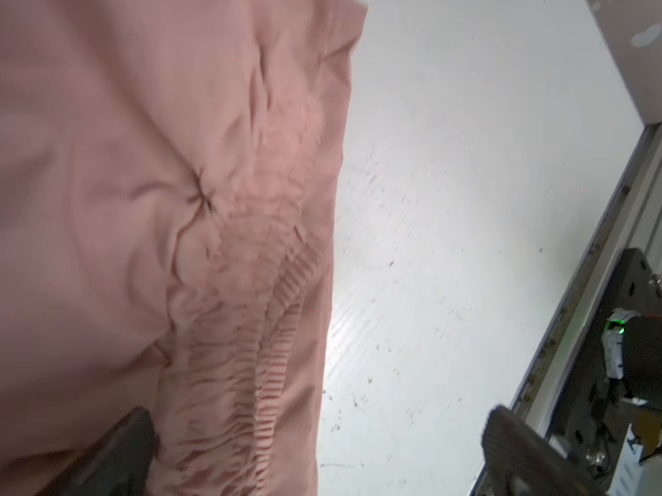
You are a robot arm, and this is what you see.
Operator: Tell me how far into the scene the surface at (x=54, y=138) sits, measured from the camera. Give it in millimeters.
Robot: 112
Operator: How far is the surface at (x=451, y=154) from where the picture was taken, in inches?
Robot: 9.4
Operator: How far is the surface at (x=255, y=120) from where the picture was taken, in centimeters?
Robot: 15.4
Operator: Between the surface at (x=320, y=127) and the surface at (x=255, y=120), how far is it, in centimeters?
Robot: 4.0
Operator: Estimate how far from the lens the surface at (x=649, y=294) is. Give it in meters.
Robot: 0.339
